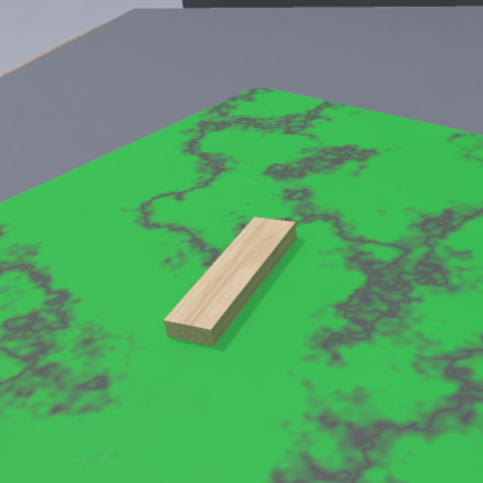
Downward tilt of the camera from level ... 30 deg
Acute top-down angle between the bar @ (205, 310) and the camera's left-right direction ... 64 deg
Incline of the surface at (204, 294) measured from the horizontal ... 0 deg
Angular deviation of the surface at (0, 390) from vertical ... 90 deg
